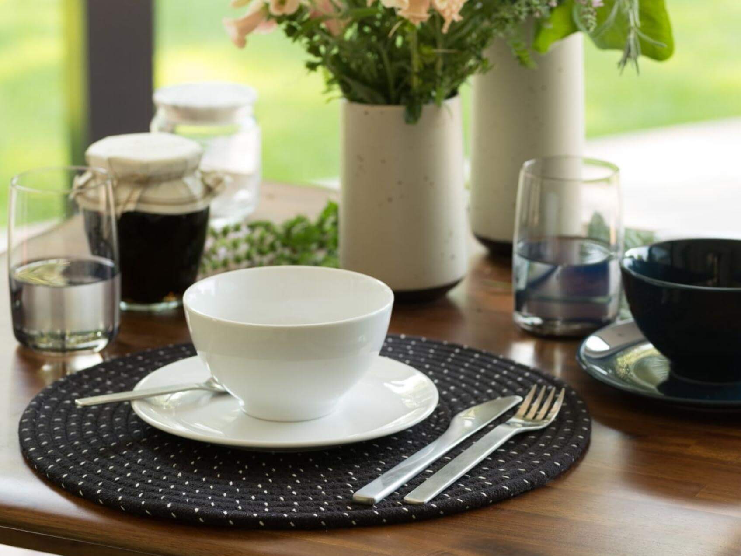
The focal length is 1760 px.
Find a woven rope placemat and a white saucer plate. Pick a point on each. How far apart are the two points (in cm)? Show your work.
Woven rope placemat: pixel (285, 479), depth: about 111.7 cm
White saucer plate: pixel (238, 429), depth: about 115.1 cm
Difference across the image: about 4.5 cm
Depth difference = 115.1 - 111.7 = 3.4 cm
Total distance = sqrt(difference across the image^2 + depth difference^2) = sqrt(4.5^2 + 3.4^2) = 5.6 cm
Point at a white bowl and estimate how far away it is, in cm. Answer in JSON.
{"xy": [287, 336], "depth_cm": 112.1}
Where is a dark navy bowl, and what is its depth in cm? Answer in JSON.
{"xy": [718, 303], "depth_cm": 122.2}
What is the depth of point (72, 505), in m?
1.09
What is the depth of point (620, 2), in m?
1.42
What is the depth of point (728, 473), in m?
1.16
